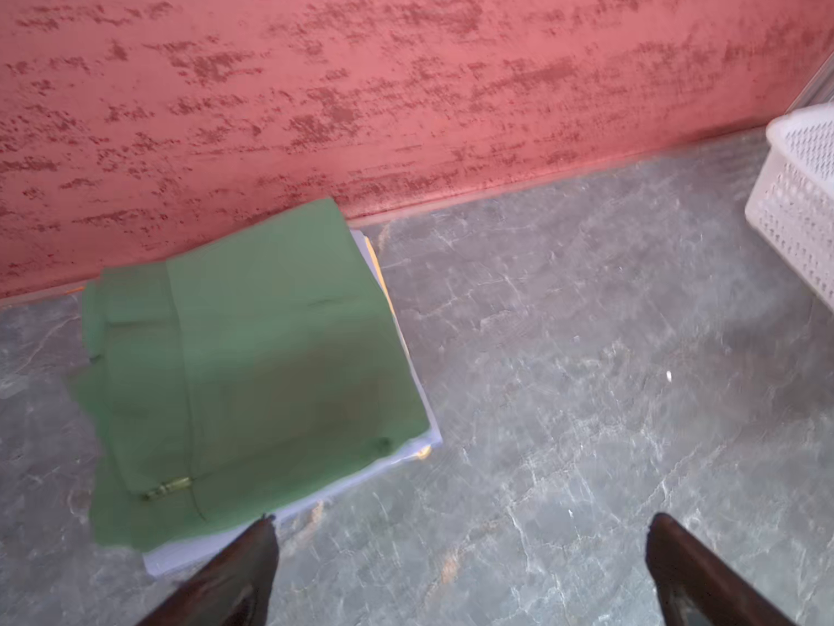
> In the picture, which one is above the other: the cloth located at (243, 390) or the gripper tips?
The cloth located at (243, 390)
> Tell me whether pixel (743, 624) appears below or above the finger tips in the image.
Below
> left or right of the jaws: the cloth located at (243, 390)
Left
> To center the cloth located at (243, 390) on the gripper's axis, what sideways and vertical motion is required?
Left by 5.7 inches, then down by 2.4 inches
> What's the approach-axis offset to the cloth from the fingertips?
Roughly 5.7 inches
